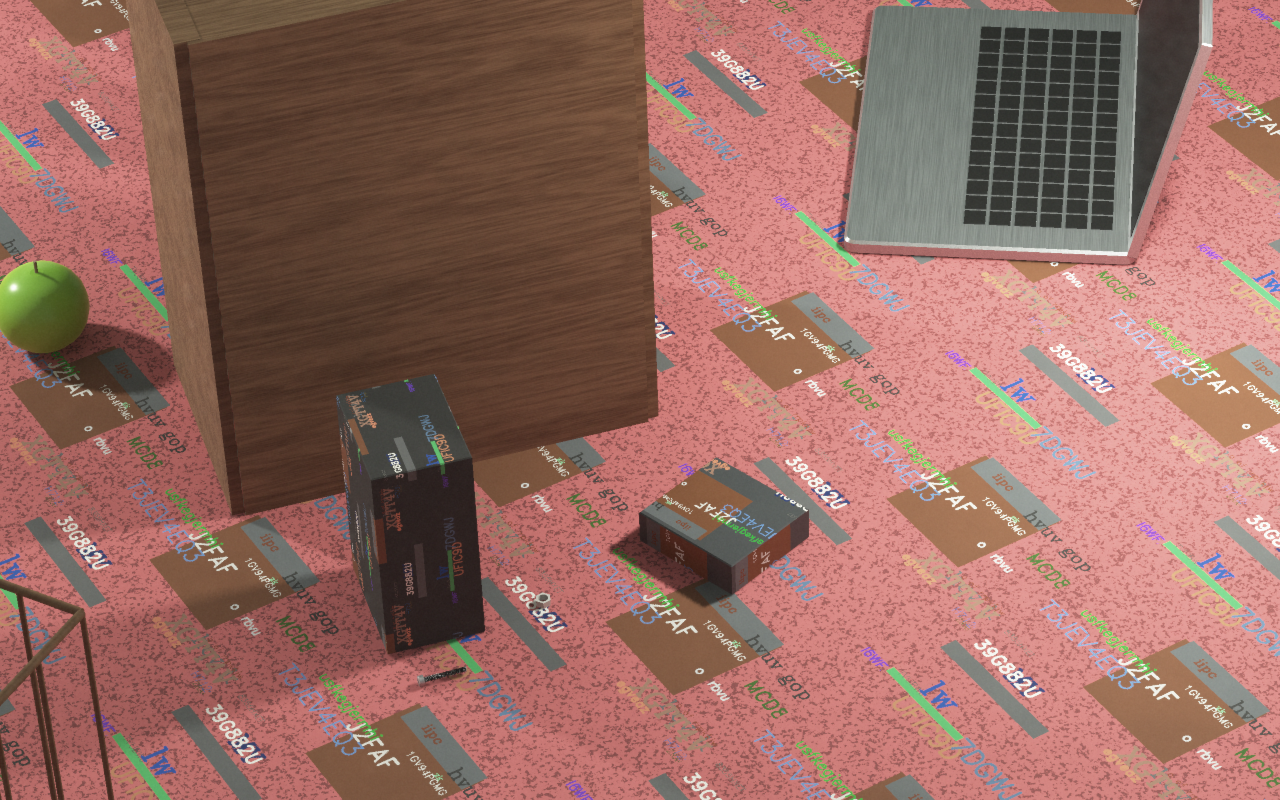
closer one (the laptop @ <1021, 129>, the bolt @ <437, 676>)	bolt
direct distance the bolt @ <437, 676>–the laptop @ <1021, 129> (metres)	0.73
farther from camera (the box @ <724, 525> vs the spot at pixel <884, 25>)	spot at pixel <884, 25>
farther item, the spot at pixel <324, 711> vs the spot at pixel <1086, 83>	spot at pixel <1086, 83>
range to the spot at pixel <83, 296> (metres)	2.98
